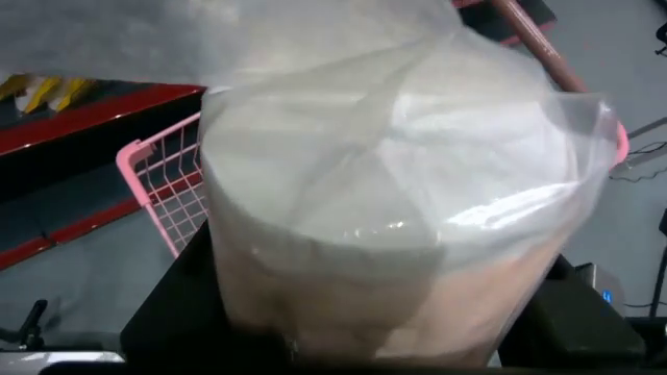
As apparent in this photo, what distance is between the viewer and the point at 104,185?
3.227 feet

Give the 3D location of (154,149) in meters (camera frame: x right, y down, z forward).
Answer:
(-0.230, -0.049, 0.458)

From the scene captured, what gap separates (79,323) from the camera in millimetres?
954

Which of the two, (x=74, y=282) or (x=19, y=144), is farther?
(x=74, y=282)

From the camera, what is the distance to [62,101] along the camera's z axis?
2.031 feet

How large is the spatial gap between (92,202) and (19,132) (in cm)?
39.0

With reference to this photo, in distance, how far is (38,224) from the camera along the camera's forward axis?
910mm

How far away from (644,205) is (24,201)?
249.7 cm

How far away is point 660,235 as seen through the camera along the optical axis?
167.8 cm

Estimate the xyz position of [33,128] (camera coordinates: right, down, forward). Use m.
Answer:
(-0.528, -0.104, 0.623)

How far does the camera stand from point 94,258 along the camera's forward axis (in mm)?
999

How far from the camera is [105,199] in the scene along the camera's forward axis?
0.976 metres

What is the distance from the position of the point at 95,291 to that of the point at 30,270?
6.58 inches

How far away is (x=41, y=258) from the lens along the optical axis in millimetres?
957

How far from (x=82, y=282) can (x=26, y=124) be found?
0.549m

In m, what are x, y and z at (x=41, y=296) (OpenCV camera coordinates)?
(-0.777, 0.298, 0.940)

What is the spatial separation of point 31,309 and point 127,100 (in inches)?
24.58

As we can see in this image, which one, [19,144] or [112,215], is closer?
[19,144]

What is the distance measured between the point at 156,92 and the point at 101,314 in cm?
69.1

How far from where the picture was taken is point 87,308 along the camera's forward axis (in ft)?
3.171
